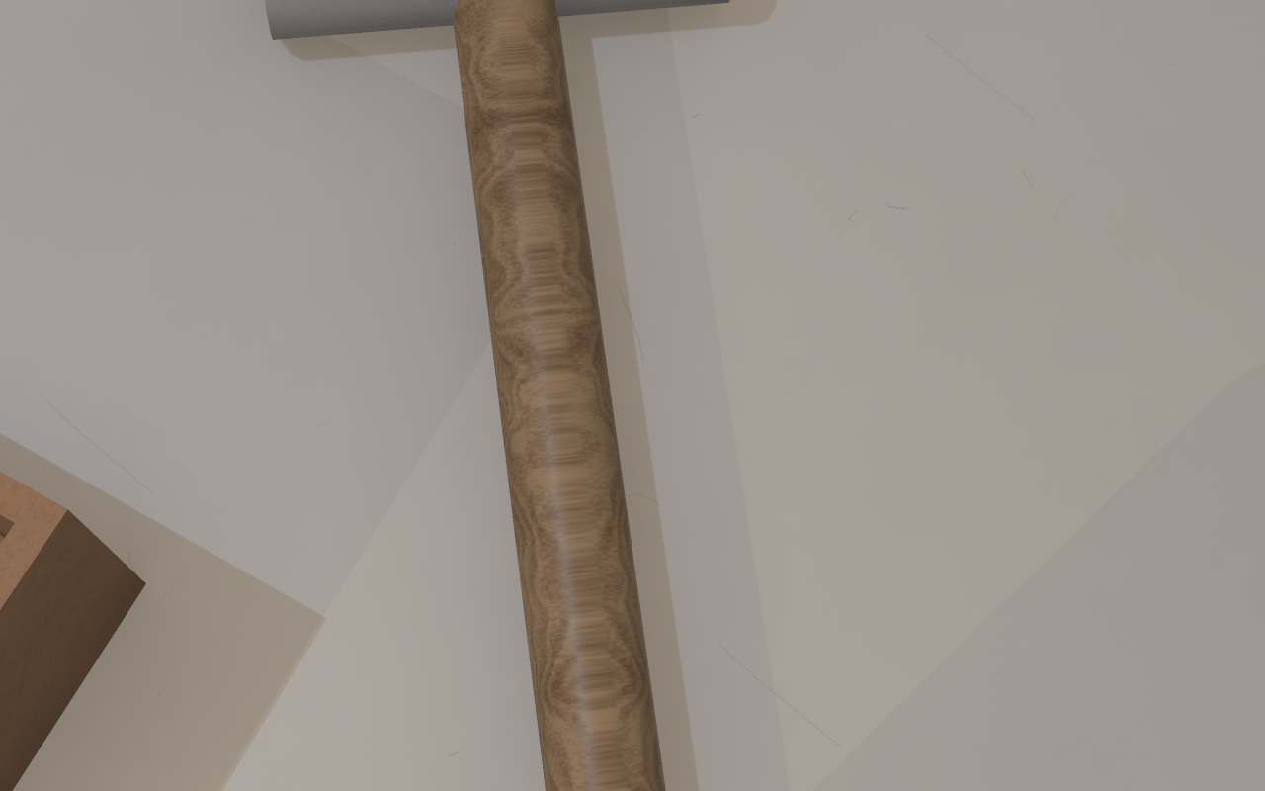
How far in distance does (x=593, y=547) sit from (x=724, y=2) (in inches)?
5.66

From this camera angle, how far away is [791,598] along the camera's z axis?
1.269 ft

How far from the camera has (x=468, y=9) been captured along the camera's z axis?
0.397 meters

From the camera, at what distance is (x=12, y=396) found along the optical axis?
38.4 centimetres

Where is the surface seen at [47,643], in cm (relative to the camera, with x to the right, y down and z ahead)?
(-11.3, 4.8, 33.1)

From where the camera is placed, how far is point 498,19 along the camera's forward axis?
0.393 meters

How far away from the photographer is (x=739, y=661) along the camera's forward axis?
0.382 m

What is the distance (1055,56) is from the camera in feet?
1.415

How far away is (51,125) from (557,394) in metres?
0.140

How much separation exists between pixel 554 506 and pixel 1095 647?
0.129 metres

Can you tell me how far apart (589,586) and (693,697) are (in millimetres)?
41

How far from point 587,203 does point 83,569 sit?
0.147 meters

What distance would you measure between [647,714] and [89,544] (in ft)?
0.384

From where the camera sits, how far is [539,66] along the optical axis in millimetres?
391

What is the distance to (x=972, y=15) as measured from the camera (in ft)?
1.419

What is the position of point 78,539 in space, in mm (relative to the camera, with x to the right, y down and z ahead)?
(-102, 26, 316)

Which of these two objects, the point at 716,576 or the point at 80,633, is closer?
the point at 80,633

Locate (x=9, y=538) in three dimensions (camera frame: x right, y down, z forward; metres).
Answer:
(-0.109, 0.025, 0.300)

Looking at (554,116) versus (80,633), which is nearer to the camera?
(80,633)

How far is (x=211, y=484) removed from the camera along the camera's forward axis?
1.255 feet
